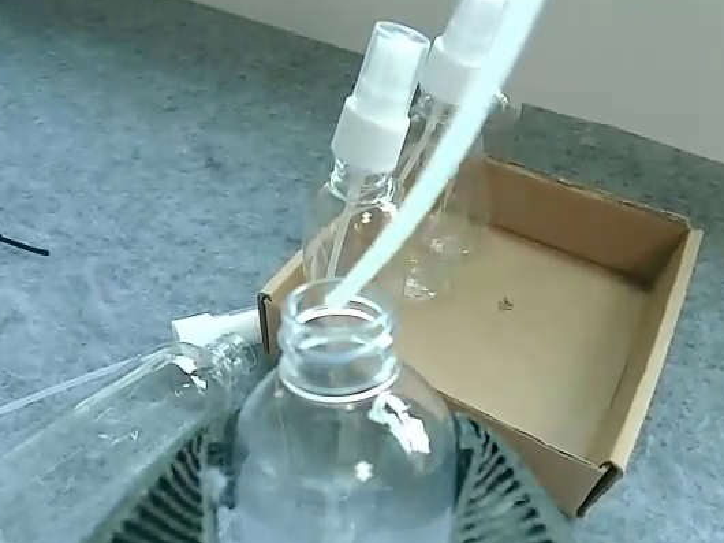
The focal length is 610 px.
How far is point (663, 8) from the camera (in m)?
0.386
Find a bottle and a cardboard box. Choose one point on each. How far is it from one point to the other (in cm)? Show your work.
Bottle: pixel (344, 460), depth ≈ 10.6 cm
Cardboard box: pixel (548, 337), depth ≈ 29.7 cm
Difference across the image ≈ 9.3 cm
Depth difference = 29.7 − 10.6 = 19.1 cm
Total distance = √(difference across the image² + depth difference²) = √(9.3² + 19.1²) = 21.2 cm
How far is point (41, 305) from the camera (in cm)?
29.6
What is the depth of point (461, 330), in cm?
29.8
